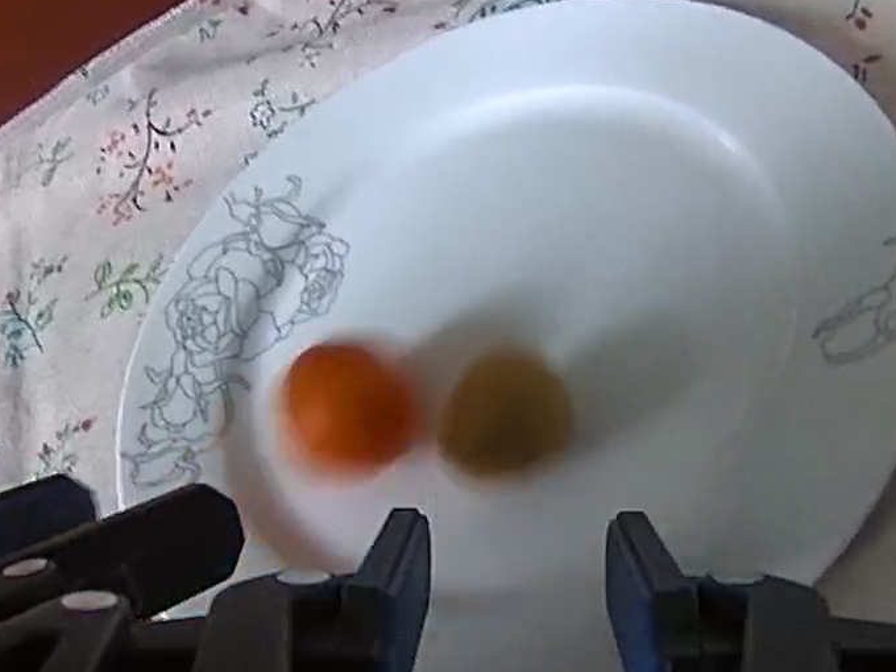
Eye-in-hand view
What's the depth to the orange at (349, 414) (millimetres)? 219 mm
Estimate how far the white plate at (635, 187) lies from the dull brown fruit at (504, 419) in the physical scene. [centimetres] 6.8 cm
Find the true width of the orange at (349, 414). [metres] 0.032 m
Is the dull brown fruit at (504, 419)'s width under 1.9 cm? no
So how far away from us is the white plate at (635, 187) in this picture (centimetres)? 24.0 cm
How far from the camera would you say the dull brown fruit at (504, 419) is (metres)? 0.213 m
